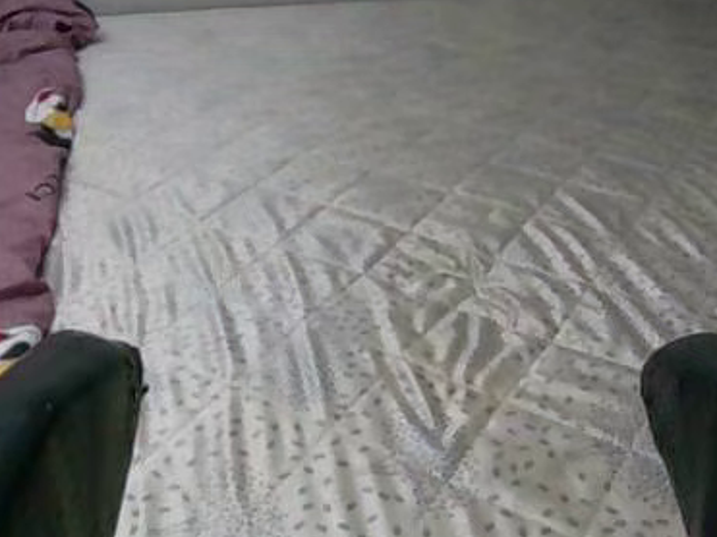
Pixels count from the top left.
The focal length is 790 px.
Depth reading at pixel (323,367), in m? Reply in plain English.
Somewhere near 0.616 m.
Does the gap between the lens and pixel (4,422) exceed 0.1 m? Reply YES or NO.
NO.
Estimate depth: pixel (95,377). Report lengths in m. Reply in plain English.
0.083 m or so.
Which one is farther, camera-wise: pixel (22,346) or pixel (93,20)? Reply in plain English.
Pixel (93,20) is the more distant one.
Along the viewing direction, how far away is pixel (211,140), in m? Reply in plain English.
Estimated at 0.945 m.
the depth at pixel (472,217), in m? Reply in plain English.
Maybe 0.818 m.
